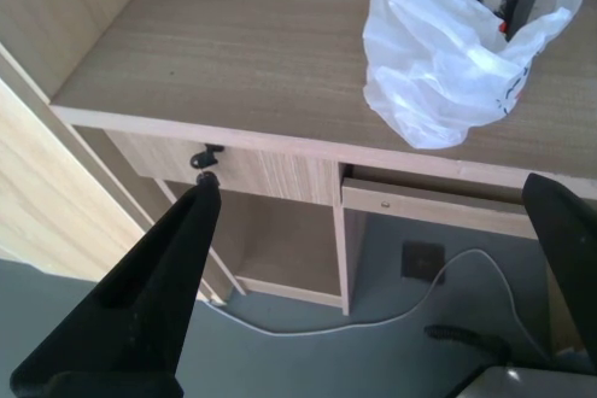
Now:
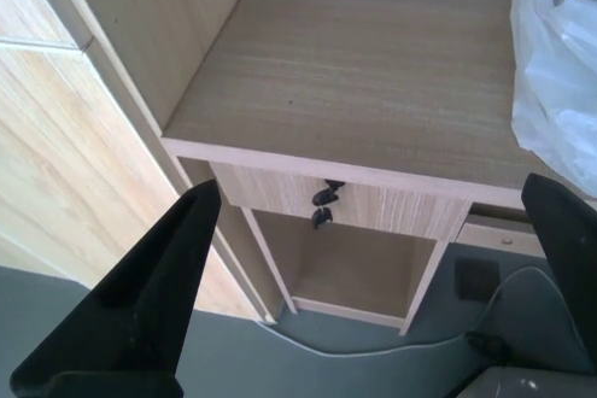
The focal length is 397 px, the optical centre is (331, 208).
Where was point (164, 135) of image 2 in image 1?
[52, 103]
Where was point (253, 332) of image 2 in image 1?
[205, 313]
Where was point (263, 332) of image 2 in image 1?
[213, 313]
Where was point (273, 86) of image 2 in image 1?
[159, 59]
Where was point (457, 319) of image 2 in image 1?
[400, 298]
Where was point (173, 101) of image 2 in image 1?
[63, 72]
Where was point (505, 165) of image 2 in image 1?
[355, 125]
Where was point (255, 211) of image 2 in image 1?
[167, 182]
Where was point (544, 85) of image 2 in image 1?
[375, 48]
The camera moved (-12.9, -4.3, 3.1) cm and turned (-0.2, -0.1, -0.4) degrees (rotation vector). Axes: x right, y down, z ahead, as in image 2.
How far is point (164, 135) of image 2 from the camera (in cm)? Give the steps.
In image 1: (52, 103)
Lens distortion: small
Corrected for the turn = (52, 103) rotated by (0.2, 0.1, 0.4) degrees = (54, 100)
Parallax in x = 54 - 164 = -110 px
Pixels from centre = 54 - 331 = -277 px
Depth = (focal length * move right - pixels from centre * move ahead) / parallax = (397 * (-12.9) - (-277) * 3.1) / (-110) = (-5121.3 - (-858.7)) / (-110) = -4262.6 / (-110) = 38.8 cm
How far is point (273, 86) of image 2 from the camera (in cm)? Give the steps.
In image 1: (159, 59)
Lens distortion: small
Corrected for the turn = (159, 59) rotated by (0.2, 0.1, 0.4) degrees = (161, 56)
Parallax in x = 161 - 273 = -112 px
Pixels from centre = 161 - 331 = -170 px
Depth = (focal length * move right - pixels from centre * move ahead) / parallax = (397 * (-12.9) - (-170) * 3.1) / (-112) = (-5121.3 - (-527)) / (-112) = -4594.3 / (-112) = 41.0 cm
